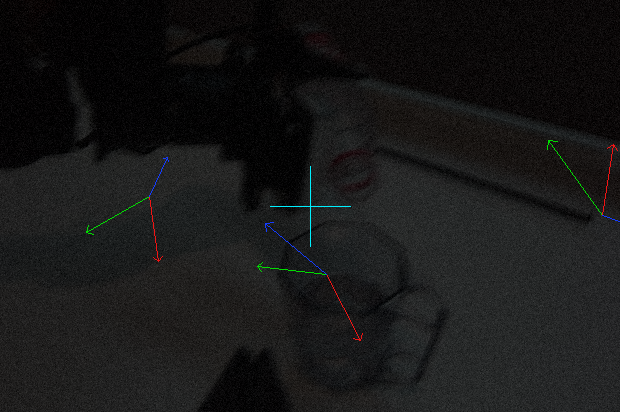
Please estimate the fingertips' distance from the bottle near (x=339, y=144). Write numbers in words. eight inches
